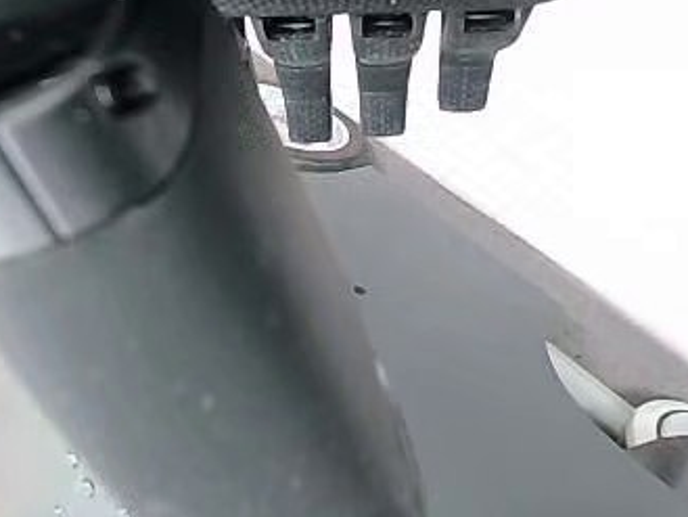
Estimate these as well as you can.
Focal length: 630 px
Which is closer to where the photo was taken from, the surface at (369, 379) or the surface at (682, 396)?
The surface at (369, 379).
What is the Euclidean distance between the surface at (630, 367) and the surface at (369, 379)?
50.6 cm.
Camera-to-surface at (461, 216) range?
61.7 cm.
